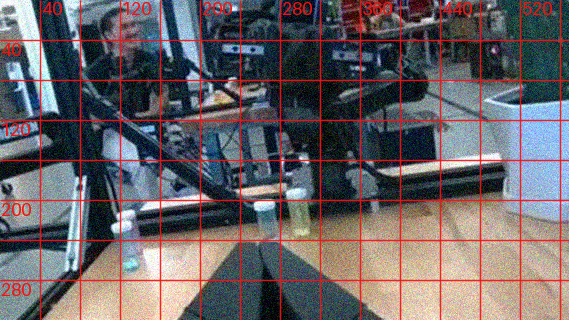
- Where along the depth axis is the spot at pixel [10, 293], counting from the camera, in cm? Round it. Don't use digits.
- Two hundred seventy-one centimetres.
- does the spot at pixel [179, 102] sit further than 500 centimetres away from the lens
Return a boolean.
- False
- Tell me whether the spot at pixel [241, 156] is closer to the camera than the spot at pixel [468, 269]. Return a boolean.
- False
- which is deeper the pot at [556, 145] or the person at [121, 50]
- The person.
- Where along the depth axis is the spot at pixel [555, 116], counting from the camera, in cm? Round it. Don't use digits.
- Sixty centimetres.
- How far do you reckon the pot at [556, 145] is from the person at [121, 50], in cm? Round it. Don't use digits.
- Two hundred sixteen centimetres.
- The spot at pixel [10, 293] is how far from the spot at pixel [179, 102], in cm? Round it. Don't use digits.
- One hundred forty-four centimetres.
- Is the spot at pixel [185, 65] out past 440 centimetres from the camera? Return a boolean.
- False
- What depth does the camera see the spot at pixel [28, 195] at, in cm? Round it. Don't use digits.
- Three hundred sixty-three centimetres.
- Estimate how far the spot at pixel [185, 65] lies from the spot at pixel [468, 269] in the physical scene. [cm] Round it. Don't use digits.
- Two hundred thirteen centimetres.
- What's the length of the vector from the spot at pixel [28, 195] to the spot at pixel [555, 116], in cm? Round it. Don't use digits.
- Three hundred seventy-three centimetres.
